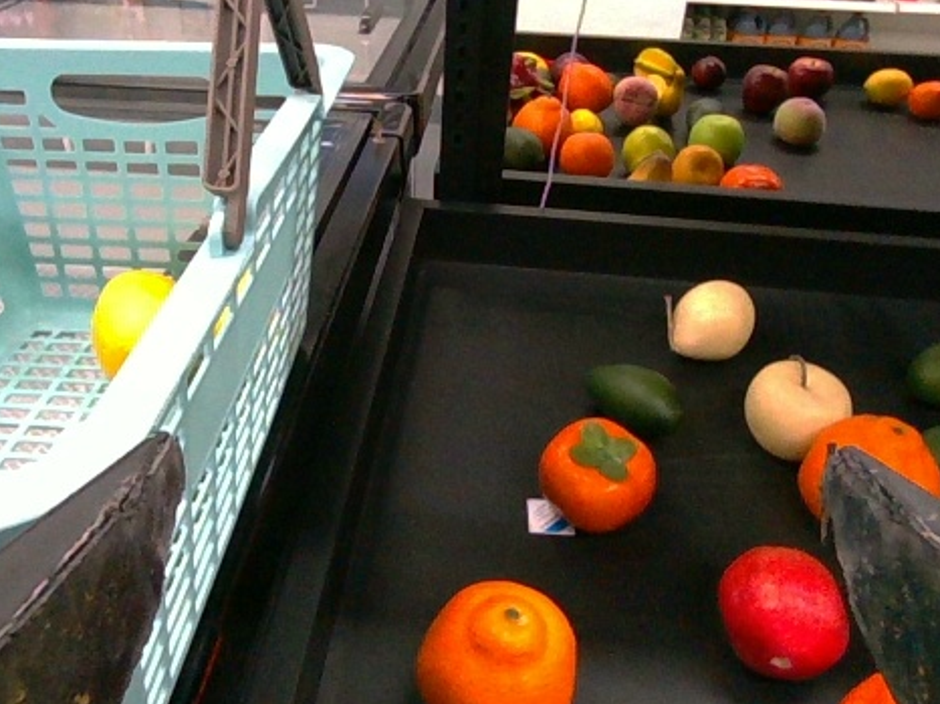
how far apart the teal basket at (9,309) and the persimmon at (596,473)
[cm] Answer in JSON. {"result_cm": 42.7}
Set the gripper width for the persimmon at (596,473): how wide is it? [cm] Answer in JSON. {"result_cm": 8.5}
